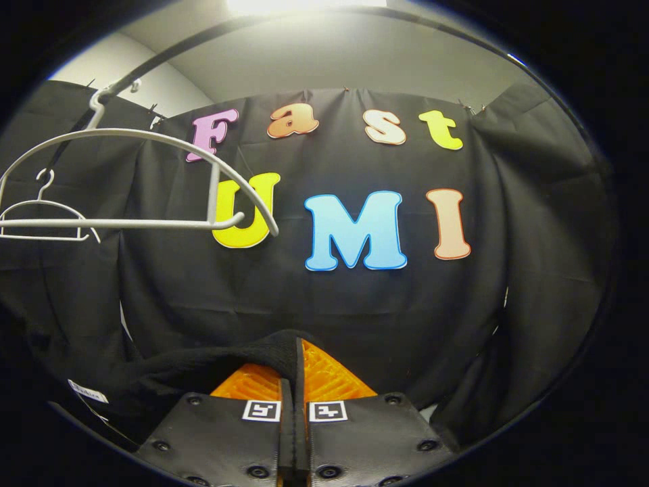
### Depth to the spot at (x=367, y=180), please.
about 747 millimetres

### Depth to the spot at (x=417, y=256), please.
about 715 millimetres

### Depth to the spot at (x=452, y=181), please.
about 723 millimetres

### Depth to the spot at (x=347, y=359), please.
about 710 millimetres

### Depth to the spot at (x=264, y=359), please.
about 98 millimetres

